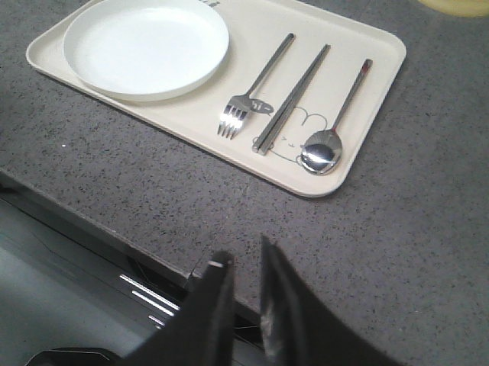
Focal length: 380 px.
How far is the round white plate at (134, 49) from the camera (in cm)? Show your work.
Real size ≈ 18.1 cm
Opposite edges: (63, 50), (226, 50)
Size in pixels = 226 - 63 = 163 px
Depth = focal length × real size / size in pixels = 380 × 18.1 / 163 = 42.2 cm
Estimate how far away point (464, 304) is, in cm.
29.4
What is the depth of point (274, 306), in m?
0.08
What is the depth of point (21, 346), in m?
1.00
